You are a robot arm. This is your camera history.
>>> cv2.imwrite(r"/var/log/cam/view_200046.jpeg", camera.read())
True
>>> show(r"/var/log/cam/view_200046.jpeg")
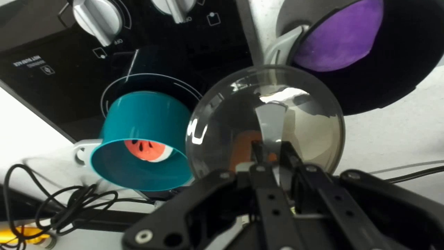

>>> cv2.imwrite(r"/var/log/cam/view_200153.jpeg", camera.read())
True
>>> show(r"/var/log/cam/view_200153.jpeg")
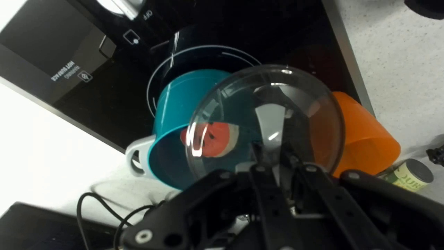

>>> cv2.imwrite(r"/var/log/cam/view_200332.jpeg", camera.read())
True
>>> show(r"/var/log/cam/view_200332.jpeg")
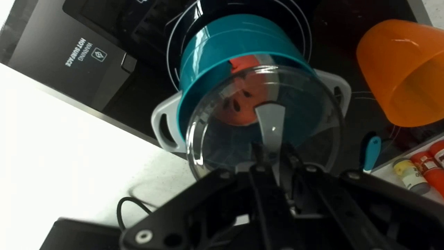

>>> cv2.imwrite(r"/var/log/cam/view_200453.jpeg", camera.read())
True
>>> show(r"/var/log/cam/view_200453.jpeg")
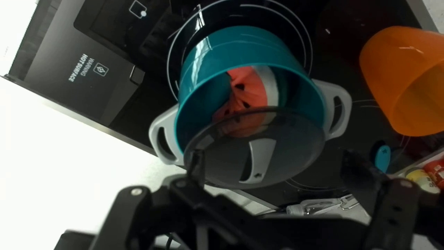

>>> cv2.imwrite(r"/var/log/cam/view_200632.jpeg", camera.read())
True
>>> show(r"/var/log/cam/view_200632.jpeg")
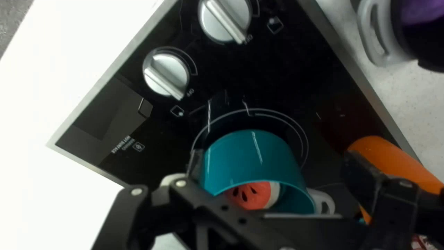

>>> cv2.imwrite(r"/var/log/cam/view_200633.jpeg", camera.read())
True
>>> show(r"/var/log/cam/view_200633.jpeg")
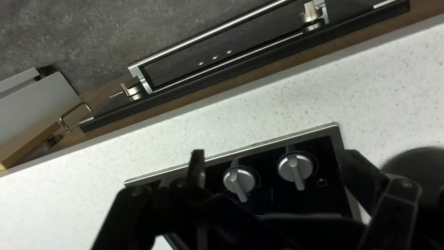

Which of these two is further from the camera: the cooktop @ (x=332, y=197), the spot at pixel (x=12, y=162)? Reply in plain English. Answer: The spot at pixel (x=12, y=162), it's more distant.
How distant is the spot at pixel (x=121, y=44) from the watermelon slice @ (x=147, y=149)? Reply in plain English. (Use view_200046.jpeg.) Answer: That's roughly 132 millimetres.
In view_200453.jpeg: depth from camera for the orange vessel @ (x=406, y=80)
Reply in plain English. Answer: It's 185 millimetres away.
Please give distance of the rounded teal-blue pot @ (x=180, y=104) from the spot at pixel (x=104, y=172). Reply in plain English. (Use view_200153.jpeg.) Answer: I'd say 247 millimetres.
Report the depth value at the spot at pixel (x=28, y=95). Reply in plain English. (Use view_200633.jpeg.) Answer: That's 1132 millimetres.
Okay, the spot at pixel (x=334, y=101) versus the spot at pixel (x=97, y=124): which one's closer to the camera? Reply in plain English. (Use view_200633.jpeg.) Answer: The spot at pixel (x=334, y=101).
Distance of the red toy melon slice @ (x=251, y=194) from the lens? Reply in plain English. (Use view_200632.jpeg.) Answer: Roughly 285 millimetres.
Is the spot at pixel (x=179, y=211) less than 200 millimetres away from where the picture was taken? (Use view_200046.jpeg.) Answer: Yes
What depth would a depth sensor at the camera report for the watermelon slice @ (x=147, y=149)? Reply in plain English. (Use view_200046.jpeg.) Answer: Depth: 326 millimetres.
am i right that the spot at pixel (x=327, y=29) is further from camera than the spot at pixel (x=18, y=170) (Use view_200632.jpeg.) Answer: No
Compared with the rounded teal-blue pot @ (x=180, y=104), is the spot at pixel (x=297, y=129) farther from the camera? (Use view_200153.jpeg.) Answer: No
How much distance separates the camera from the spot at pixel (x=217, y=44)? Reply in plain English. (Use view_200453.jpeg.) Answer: The camera is 194 millimetres from the spot at pixel (x=217, y=44).
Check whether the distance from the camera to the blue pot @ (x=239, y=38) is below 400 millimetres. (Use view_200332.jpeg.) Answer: Yes
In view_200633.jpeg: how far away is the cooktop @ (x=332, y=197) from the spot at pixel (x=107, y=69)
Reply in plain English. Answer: About 1258 millimetres, straight-line.
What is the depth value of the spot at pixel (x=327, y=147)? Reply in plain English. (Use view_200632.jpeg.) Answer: Roughly 314 millimetres from the viewpoint.
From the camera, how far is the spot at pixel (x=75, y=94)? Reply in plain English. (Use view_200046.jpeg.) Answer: The camera is 316 millimetres from the spot at pixel (x=75, y=94).
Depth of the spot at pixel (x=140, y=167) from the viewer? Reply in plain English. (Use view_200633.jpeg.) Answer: Close to 363 millimetres.
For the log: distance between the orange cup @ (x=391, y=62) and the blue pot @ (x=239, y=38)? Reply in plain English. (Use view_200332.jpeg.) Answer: Estimated: 128 millimetres.
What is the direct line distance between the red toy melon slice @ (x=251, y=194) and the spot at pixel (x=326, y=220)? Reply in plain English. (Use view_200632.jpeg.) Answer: Just about 196 millimetres.
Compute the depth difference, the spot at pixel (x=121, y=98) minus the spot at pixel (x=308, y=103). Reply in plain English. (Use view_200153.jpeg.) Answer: Just about 112 millimetres.
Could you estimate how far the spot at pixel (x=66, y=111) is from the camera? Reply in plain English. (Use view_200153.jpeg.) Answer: 290 millimetres or so.
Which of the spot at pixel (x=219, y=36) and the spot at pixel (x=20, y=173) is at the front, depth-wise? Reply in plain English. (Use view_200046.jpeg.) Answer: The spot at pixel (x=219, y=36) is closer to the camera.
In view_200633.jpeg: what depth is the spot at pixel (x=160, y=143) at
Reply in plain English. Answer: I'd say 338 millimetres.
